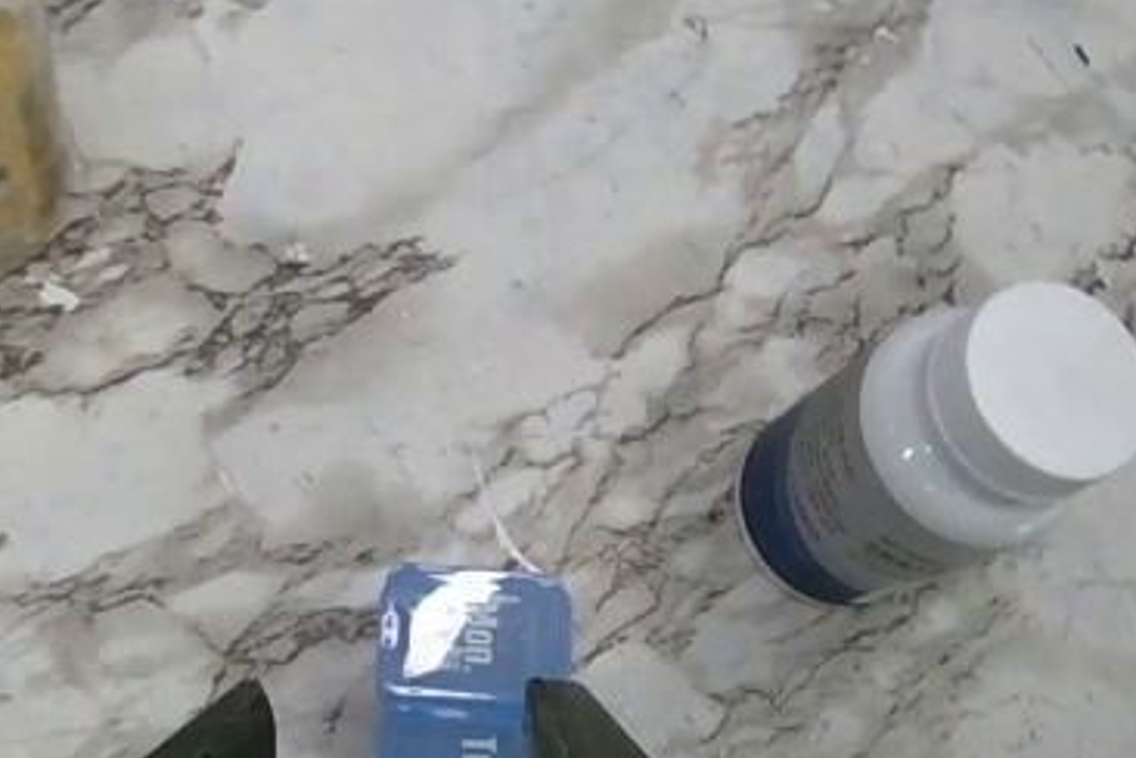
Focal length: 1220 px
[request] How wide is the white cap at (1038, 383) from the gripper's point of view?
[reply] 4.0 cm
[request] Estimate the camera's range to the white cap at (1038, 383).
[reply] 21.6 cm
